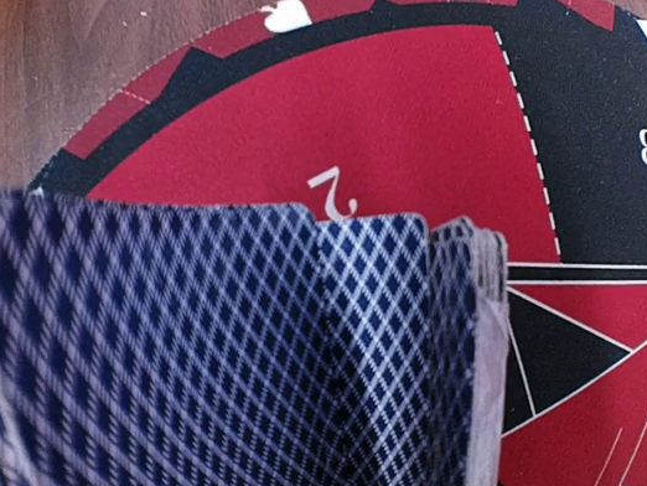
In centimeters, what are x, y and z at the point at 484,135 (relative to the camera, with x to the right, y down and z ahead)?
(4.6, -3.1, 11.2)

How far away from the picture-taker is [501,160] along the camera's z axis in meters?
0.112

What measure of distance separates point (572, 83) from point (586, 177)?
1.31 inches

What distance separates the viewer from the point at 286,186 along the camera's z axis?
0.107 meters

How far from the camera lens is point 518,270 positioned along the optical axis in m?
0.109

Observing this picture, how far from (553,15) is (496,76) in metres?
0.042

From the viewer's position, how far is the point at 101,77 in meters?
0.109

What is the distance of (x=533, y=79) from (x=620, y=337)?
0.289ft

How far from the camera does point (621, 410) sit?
0.107m

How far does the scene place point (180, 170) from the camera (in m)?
0.105

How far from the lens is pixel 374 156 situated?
4.31 inches

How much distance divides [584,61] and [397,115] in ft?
0.254

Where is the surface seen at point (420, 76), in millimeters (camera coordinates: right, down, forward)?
(28, -48, 113)

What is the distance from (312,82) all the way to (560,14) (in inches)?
3.84

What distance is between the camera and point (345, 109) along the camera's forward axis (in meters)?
0.110

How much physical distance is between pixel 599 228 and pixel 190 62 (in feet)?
0.437

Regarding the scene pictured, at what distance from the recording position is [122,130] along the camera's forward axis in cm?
10.5

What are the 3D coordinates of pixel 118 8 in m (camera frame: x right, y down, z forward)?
(-0.068, -0.076, 0.112)
